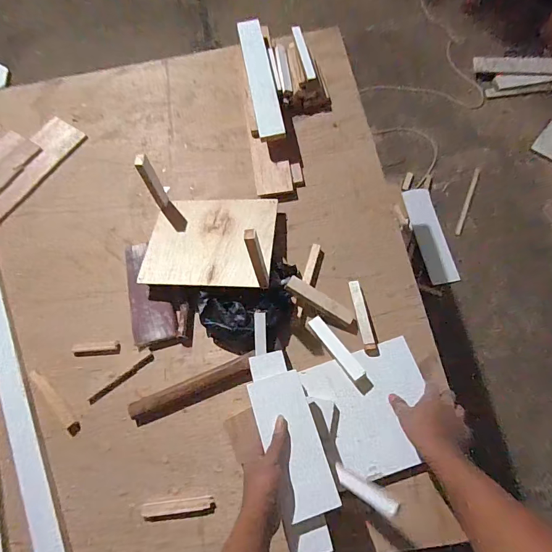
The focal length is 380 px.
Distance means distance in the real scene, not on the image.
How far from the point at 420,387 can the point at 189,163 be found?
2.279 feet

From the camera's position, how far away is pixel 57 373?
2.434ft

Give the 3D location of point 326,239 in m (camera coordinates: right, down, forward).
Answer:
(0.109, -0.077, 0.810)

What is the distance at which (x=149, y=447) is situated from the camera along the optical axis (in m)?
0.697

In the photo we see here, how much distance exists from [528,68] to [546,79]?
0.305 feet

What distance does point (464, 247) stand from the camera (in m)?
1.537

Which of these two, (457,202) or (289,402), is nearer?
(289,402)

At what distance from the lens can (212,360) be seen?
74.3 centimetres

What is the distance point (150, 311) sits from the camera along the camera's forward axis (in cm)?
76.6

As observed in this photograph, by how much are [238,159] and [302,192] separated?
0.590 ft

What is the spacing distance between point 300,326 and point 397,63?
1629 millimetres

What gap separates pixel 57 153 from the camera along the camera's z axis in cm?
92.7

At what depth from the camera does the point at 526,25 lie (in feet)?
5.326

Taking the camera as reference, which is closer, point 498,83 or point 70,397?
point 70,397

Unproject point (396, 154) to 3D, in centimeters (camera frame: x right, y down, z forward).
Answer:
(52.1, -52.9, 163.9)

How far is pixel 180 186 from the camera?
2.864 ft

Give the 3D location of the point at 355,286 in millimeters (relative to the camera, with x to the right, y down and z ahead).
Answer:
(155, 20, 739)

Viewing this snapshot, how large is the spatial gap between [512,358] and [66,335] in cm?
134.8

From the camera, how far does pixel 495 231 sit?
1.499 m

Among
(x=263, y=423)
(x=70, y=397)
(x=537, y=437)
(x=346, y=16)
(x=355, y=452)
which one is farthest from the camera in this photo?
(x=346, y=16)

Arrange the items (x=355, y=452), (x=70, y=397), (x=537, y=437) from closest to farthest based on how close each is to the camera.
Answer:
(x=355, y=452), (x=70, y=397), (x=537, y=437)

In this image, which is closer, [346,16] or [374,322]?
[374,322]

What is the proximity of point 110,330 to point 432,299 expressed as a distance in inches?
45.70
